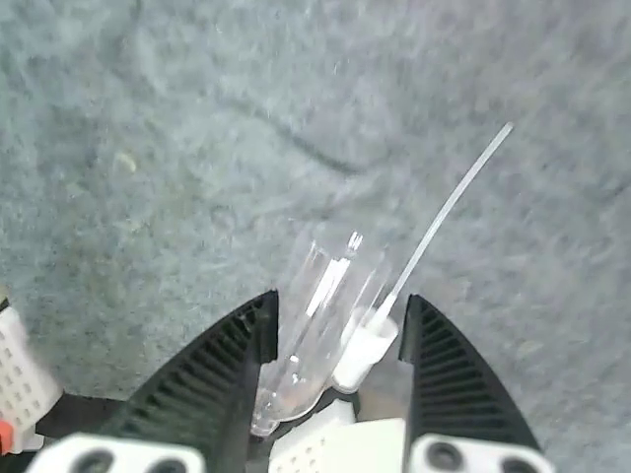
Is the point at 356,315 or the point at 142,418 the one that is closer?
the point at 142,418

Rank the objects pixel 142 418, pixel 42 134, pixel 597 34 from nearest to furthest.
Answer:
pixel 142 418 → pixel 597 34 → pixel 42 134

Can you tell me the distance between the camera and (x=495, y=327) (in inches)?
8.97

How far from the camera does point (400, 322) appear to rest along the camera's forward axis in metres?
0.225

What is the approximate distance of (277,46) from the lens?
8.02 inches

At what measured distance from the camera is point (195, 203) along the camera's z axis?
227mm

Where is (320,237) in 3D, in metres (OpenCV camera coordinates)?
(-0.002, 0.000, 0.221)

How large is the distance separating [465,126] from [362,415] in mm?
166

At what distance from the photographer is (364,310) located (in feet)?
0.742

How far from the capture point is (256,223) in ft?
0.745

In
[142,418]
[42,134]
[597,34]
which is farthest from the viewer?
[42,134]

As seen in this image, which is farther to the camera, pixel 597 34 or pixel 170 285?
pixel 170 285

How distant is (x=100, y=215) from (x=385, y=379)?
176mm

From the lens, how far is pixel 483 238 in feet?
0.700

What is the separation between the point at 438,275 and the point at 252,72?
13.2cm

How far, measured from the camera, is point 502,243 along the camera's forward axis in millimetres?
214

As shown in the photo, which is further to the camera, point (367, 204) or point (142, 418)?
point (367, 204)

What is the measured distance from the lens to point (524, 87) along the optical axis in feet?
0.633

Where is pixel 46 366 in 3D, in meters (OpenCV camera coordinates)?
(-0.165, 0.076, 0.265)

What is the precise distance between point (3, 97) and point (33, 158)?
0.106ft

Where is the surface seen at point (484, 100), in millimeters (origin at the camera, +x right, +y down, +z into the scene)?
(70, -60, 196)

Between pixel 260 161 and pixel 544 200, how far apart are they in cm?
13.5
